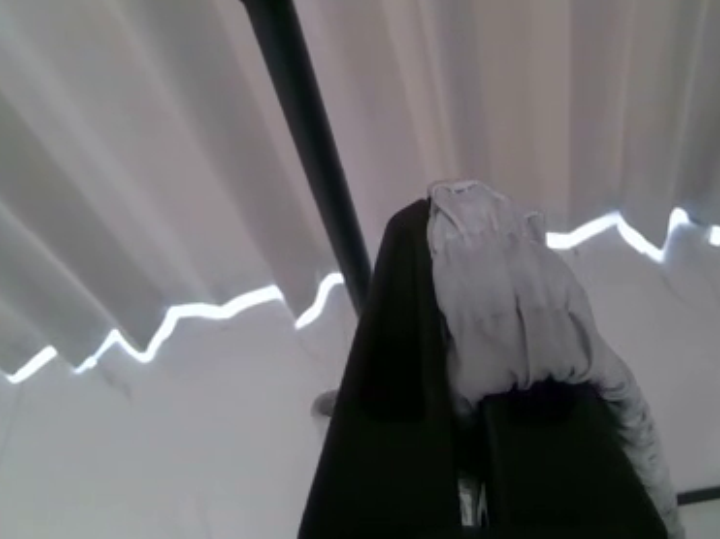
Q: In this picture, how far from the camera is the spot at pixel <45, 192> (centimetres)?
A: 124
Q: Would you say the spot at pixel <695, 384> sits under 60 centimeters away from the camera? Return a boolean.
A: false
Q: I'm trying to tell which is farther from the camera, the spot at pixel <253, 344> or the spot at pixel <103, 84>.
A: spot at pixel <253, 344>
Q: Camera distance of the spot at pixel <26, 520> (centimetres)?
A: 137
Q: How much distance separates the camera from the spot at pixel <70, 278> (centimetres)?
A: 139
